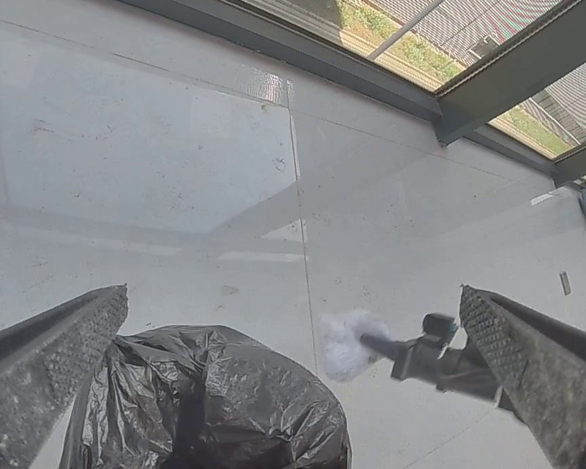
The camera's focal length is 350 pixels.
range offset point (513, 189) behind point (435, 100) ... 38 centimeters
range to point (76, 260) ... 43 centimeters
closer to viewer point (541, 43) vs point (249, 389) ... point (249, 389)
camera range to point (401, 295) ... 81 centimeters
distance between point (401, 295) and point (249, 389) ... 60 centimeters
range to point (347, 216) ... 76 centimeters
